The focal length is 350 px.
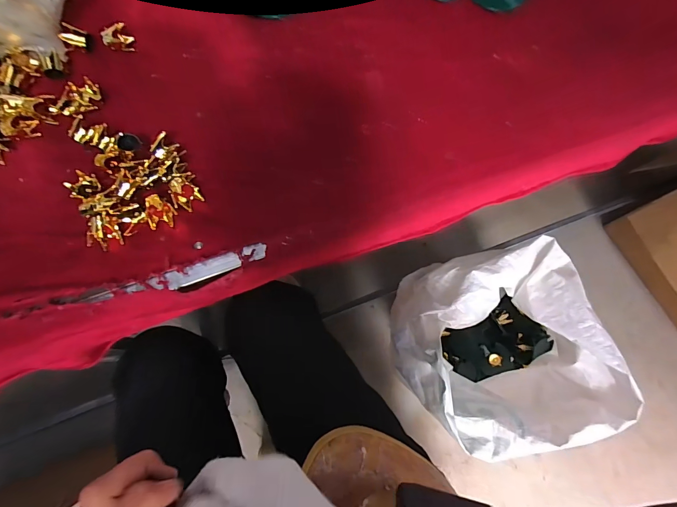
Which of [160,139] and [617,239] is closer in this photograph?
[160,139]

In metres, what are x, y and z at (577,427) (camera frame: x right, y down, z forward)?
(0.372, 0.272, 0.542)

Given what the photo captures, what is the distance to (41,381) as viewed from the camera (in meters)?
0.930

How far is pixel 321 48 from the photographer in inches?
16.60

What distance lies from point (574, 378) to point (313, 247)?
0.558m

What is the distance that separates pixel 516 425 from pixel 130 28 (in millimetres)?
785

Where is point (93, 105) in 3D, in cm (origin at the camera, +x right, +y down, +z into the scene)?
(-26.9, -16.3, 38.3)

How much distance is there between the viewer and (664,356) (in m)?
1.066

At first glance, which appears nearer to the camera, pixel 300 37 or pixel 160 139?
pixel 160 139

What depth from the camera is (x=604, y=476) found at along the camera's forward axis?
953 millimetres

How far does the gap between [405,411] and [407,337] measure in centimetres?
43.4

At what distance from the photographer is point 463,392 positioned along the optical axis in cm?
60.4

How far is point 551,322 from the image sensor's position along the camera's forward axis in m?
0.642

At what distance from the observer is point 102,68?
41.2 centimetres

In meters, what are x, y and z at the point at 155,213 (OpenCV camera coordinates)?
(-0.179, -0.039, 0.340)

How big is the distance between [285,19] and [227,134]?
0.621 feet

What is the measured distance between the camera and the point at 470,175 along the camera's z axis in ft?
1.295

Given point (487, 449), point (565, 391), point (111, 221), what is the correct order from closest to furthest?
point (111, 221) < point (487, 449) < point (565, 391)

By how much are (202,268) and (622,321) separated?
130.1cm

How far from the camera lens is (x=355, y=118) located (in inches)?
15.58

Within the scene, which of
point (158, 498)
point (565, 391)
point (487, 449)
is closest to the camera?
point (158, 498)

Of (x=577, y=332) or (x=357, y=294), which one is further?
(x=357, y=294)

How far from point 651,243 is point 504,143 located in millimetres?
912
